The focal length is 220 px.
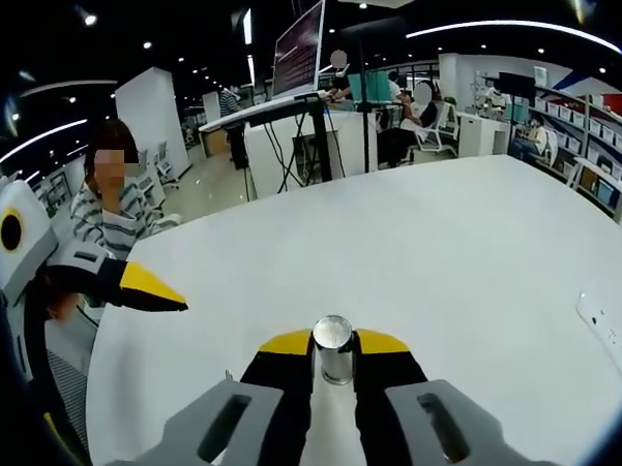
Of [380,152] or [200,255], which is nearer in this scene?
[200,255]

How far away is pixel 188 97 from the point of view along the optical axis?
377.4cm

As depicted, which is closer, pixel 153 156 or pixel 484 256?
pixel 484 256

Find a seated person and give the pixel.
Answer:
[108,205]

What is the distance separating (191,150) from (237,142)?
236.1cm

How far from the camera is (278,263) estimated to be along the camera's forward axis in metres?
0.244

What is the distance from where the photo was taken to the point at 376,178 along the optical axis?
0.413m

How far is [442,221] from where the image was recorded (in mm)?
266

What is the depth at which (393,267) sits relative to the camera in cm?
21.4

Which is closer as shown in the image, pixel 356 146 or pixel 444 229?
pixel 444 229

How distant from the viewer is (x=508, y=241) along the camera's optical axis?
8.11 inches

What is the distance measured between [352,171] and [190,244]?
175.4 centimetres

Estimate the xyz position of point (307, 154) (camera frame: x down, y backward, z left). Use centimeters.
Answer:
(-87.3, -232.6, 3.9)

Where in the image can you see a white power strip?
(604, 330)

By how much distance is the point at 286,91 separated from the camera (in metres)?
0.500

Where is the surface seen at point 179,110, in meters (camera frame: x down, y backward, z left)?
(-2.593, -3.474, 2.816)

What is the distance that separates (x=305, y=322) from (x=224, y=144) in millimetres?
5065

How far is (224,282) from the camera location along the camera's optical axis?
0.229 meters

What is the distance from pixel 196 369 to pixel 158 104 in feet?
14.115
